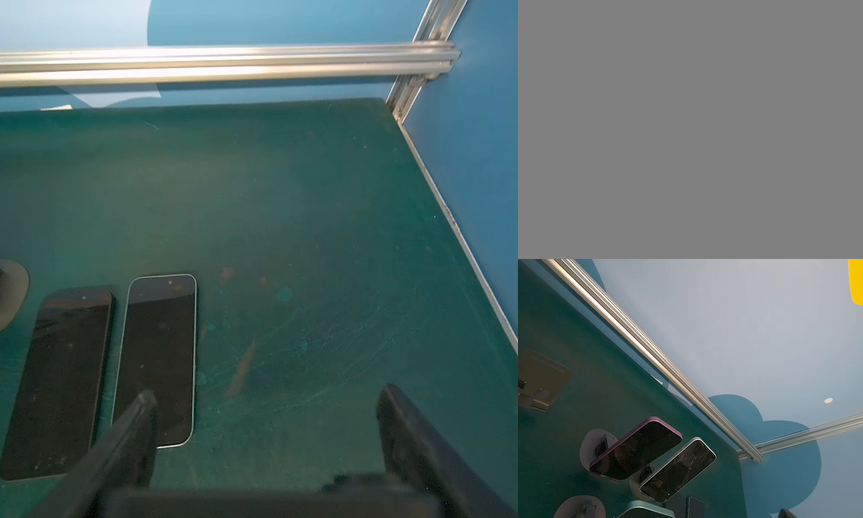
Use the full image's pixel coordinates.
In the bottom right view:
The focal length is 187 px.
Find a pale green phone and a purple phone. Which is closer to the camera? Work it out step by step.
Pale green phone: pixel (678, 469), depth ≈ 33.9 cm
Purple phone: pixel (638, 451), depth ≈ 28.1 cm
Compare the depths: 28.1 < 33.9
Closer: purple phone
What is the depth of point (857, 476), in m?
0.643
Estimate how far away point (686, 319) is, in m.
0.441
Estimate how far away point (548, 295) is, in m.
0.380
